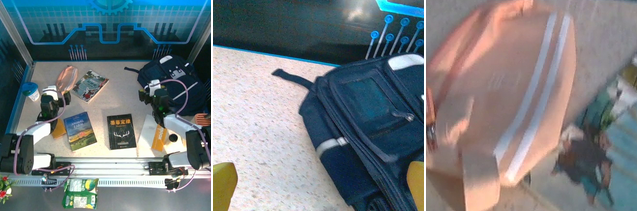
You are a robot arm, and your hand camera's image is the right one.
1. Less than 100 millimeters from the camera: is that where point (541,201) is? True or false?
false
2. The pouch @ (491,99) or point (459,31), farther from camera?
I'd go with point (459,31).
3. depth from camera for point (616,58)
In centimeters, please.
That's 38.4 centimeters.
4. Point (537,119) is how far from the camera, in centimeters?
Roughly 28.4 centimeters.
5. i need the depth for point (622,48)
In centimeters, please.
I'd estimate 39.9 centimeters.
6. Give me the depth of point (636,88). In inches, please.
Roughly 13.8 inches.
